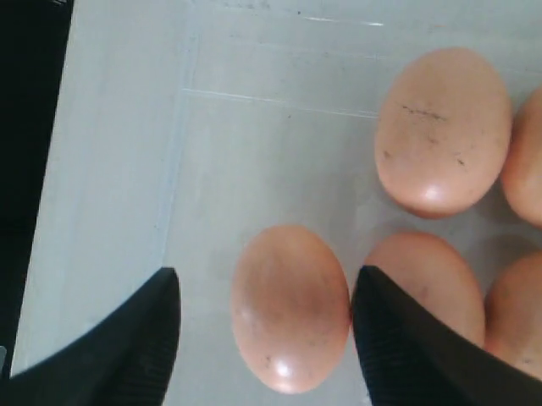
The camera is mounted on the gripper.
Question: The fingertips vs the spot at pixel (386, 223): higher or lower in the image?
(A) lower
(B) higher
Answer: (A) lower

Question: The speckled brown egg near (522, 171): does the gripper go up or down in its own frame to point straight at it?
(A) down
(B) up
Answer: (B) up

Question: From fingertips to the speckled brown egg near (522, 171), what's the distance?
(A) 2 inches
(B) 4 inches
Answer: (B) 4 inches

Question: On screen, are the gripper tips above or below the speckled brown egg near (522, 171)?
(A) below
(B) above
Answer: (A) below

